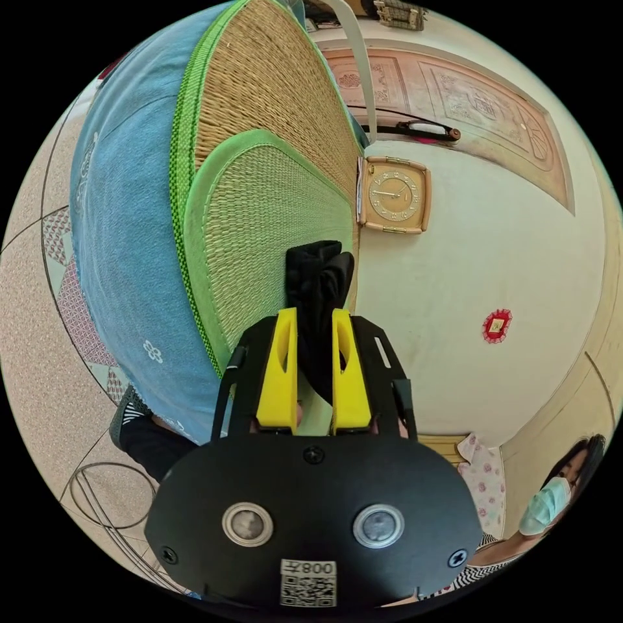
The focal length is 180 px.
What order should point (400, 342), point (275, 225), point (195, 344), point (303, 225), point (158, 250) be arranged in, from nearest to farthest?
point (158, 250) < point (195, 344) < point (275, 225) < point (303, 225) < point (400, 342)

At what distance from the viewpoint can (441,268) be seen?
1.108m

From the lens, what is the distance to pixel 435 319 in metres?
1.290

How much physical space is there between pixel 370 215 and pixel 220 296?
3.899ft

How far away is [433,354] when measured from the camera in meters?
1.425

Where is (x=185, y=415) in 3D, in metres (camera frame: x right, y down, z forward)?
(-0.189, 0.145, 0.209)

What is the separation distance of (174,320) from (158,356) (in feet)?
0.206

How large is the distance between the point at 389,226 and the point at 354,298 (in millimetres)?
577

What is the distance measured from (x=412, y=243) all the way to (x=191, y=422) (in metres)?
1.431

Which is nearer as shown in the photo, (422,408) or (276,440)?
(276,440)

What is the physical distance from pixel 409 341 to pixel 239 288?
5.224 feet

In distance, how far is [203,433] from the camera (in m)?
0.237

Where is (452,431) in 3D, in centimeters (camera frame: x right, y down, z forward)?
(196.3, 159.0, 180.3)

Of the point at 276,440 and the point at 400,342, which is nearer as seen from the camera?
the point at 276,440

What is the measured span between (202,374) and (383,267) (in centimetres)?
133.9

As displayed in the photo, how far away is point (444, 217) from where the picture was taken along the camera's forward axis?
3.106 ft

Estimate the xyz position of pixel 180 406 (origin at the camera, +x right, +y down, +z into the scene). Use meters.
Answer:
(-0.187, 0.125, 0.198)

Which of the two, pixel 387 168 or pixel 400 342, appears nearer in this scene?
pixel 387 168

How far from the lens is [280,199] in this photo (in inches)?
8.31

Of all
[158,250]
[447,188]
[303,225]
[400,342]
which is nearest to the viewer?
[158,250]

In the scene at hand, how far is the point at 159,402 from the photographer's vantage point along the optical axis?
0.197 m

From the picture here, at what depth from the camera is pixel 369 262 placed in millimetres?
1277

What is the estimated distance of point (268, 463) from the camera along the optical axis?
1.74 inches
